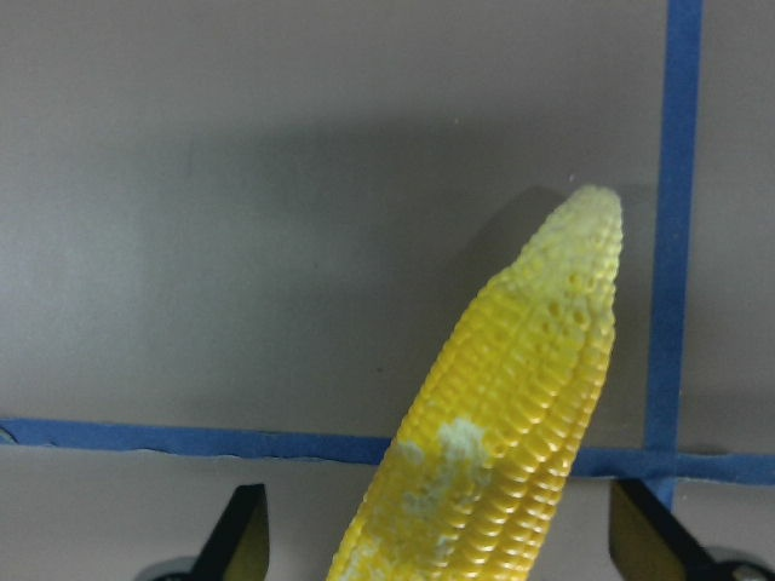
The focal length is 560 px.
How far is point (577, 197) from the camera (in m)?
0.150
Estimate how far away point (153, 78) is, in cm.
18.4
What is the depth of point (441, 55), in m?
0.173
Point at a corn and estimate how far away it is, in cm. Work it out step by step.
Position in the image: (458, 505)
Opposite edges: (432, 367), (579, 441)
Size in the image = sqrt((579 - 432)^2 + (441 - 367)^2) = 165 px
Real size: about 4.2 cm
Depth = focal length * real size / size in the image = 560 * 4.2 / 165 = 14.3 cm
